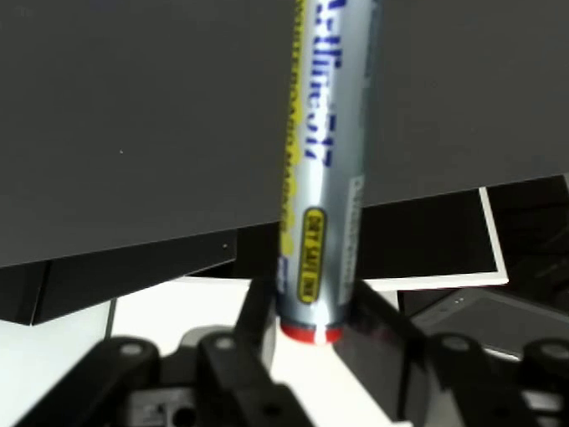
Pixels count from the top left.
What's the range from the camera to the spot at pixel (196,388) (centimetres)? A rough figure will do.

About 11 cm.

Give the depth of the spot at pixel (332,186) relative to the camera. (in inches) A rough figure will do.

About 6 in.

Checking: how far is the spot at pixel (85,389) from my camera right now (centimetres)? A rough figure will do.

About 10 cm from the camera.

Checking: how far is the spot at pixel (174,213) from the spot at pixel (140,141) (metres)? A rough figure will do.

Close to 0.10 m.

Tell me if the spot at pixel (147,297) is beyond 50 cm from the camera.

yes

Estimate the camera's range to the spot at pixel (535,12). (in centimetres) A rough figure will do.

About 40 cm.

